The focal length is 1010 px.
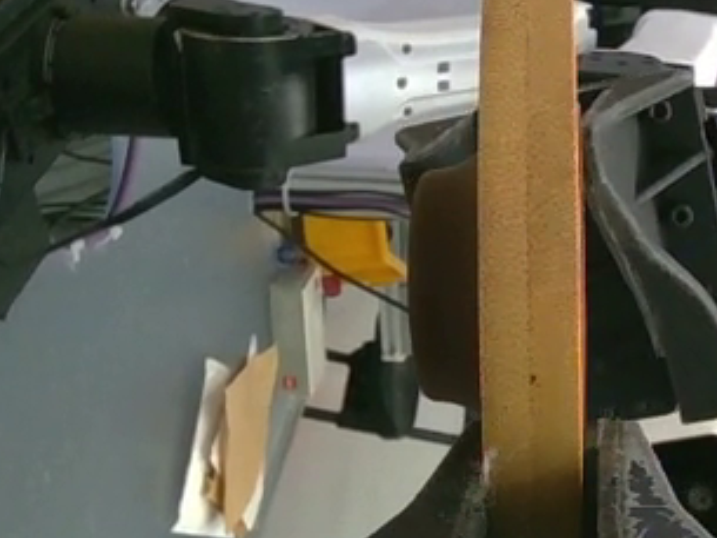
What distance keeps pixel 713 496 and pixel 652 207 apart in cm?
10.1

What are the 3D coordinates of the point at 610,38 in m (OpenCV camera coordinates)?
(0.161, -0.149, 0.634)

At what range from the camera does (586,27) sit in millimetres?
627

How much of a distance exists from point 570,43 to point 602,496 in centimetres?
5.3

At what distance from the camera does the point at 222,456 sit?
805 mm

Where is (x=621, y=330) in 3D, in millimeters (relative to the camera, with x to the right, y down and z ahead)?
(73, 17, 273)

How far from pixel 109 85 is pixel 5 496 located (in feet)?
0.691

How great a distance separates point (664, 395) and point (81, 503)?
439 mm

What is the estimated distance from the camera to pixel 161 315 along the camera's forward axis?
73.2cm

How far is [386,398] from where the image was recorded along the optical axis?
2344mm

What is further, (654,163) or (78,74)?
(78,74)

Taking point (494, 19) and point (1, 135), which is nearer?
point (494, 19)

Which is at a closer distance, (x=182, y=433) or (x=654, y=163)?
(x=654, y=163)

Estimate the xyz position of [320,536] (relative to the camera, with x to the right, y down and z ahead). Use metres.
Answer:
(-0.096, 0.798, 3.133)

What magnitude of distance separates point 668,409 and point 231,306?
2.020 ft

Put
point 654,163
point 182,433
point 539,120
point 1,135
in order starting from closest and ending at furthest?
point 539,120 → point 654,163 → point 1,135 → point 182,433

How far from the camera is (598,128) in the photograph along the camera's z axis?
8.01 inches

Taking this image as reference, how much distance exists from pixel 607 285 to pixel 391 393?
209.0 centimetres

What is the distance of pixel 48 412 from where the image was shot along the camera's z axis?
594 millimetres

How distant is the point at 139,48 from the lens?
0.539 meters

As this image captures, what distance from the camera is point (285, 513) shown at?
126.58 inches

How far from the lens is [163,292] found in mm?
736

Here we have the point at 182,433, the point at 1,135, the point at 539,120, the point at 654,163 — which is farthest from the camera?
the point at 182,433
